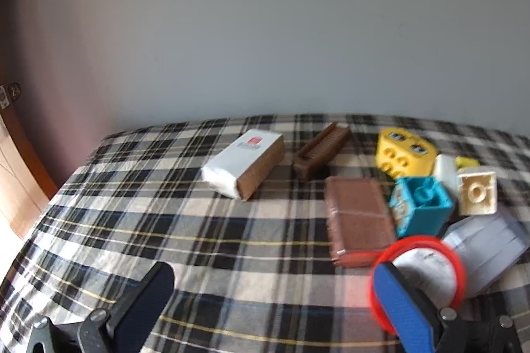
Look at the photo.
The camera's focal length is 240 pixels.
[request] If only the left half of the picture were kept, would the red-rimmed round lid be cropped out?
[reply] yes
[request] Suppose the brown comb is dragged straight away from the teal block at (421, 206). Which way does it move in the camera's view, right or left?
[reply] left
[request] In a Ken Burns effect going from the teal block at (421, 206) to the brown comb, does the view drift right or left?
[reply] left
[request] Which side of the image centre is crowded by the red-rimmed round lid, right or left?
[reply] right
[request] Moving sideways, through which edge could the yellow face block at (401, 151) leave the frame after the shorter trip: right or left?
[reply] right
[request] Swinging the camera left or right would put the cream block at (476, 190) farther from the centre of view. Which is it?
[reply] left
